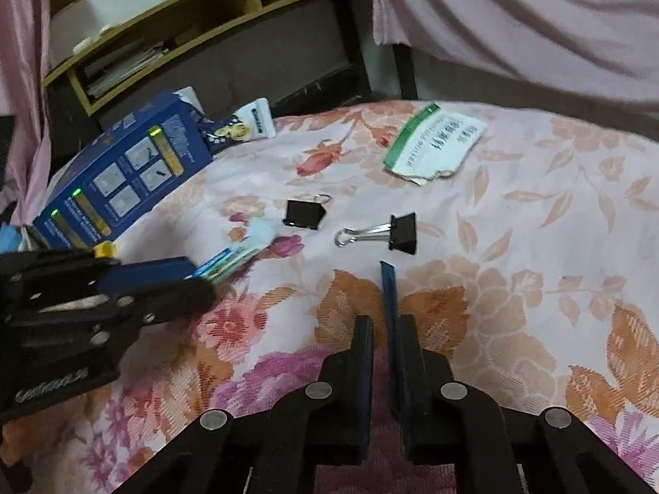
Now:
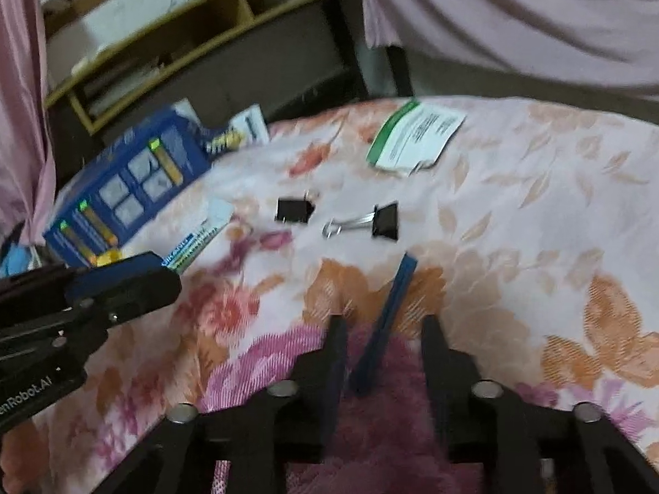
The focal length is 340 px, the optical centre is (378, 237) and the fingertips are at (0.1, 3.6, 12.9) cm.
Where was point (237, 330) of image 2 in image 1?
[241, 344]
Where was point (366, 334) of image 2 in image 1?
[387, 358]
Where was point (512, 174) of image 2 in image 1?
[534, 191]
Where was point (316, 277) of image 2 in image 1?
[328, 290]
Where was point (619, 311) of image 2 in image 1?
[640, 342]
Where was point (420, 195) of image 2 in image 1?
[438, 207]
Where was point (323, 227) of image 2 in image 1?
[335, 235]
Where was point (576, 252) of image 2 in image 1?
[599, 279]
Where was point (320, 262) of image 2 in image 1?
[332, 274]
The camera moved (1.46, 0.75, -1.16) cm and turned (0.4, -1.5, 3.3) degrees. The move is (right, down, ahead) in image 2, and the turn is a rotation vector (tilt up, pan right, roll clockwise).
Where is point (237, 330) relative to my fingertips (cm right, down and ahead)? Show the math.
Same point in image 1: (241, 344)
Lens distortion: too large to triangulate
Depth ≈ 15.6 cm
Right of the camera ≈ -7.1 cm
Down from the camera ≈ 4.7 cm
Offset = (right, down, depth) − fingertips = (-7.1, 4.7, 15.6) − (0.1, 3.6, 12.9) = (-7.2, 1.1, 2.7) cm
Would closing now pinch that exact spot? no
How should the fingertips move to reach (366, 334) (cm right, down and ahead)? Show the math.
Same point in image 1: (387, 358)
Lens distortion: small
Corrected for the turn = (387, 358) rotated by (-0.4, 1.5, -3.3) degrees = (403, 360)
Parallax in x = 403 − 366 = 37 px
Pixels from centre = 403 − 378 = 25 px
Depth = (focal length × move right − pixels from centre × move ahead) ÷ parallax = (340 × 1.46 − 25 × (-1.16)) ÷ 37 = (496.4 − (-29)) ÷ 37 = 525.4 ÷ 37 = 14.2 cm
Right of the camera = (x − centre x) × depth ÷ focal length = (366 − 378) × 14.2 ÷ 340 = -0.5 cm
Down from the camera = (y − centre y) × depth ÷ focal length = (334 − 237) × 14.2 ÷ 340 = 4.1 cm
Offset = (right, down, depth) − fingertips = (-0.5, 4.1, 14.2) − (0.1, 3.6, 12.9) = (-0.6, 0.5, 1.3) cm
Would closing now pinch that exact spot? maybe
